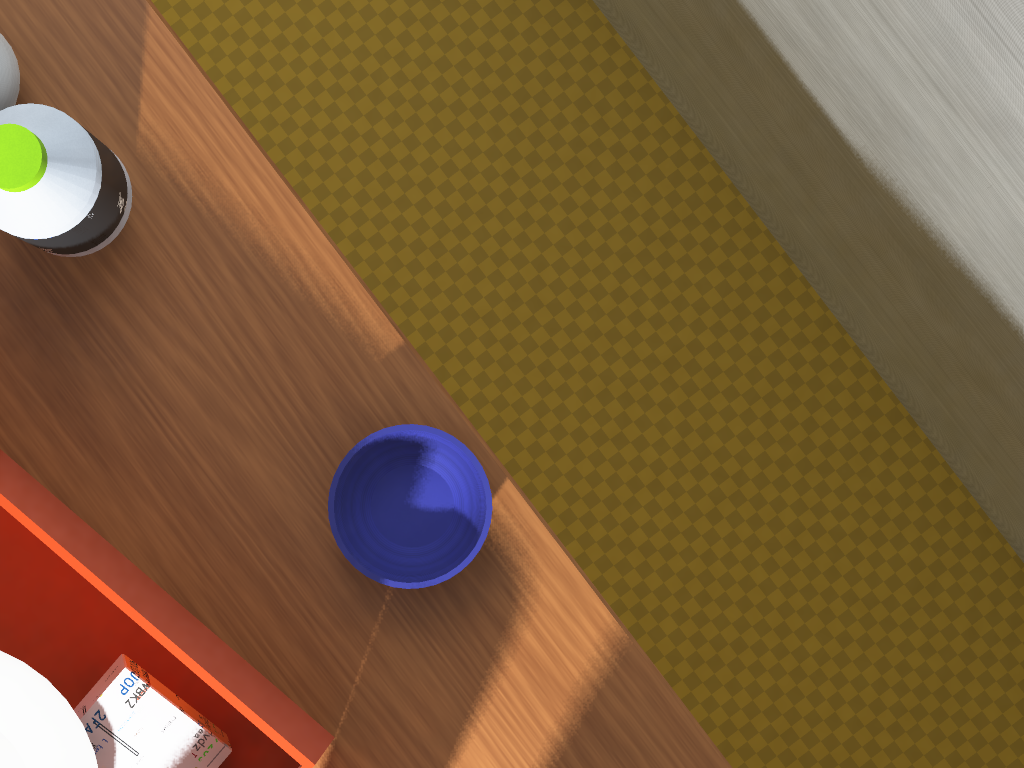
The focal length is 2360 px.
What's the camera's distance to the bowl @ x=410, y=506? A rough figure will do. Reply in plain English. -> 1.2 meters from the camera.
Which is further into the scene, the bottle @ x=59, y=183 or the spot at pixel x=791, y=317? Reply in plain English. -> The spot at pixel x=791, y=317 is deeper.
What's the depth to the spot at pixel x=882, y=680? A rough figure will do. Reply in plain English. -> Approximately 1.9 meters.
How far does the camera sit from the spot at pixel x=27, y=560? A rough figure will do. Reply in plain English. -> It's 1.2 meters away.
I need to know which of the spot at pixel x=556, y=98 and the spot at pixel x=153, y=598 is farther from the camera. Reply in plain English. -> Farther: the spot at pixel x=556, y=98
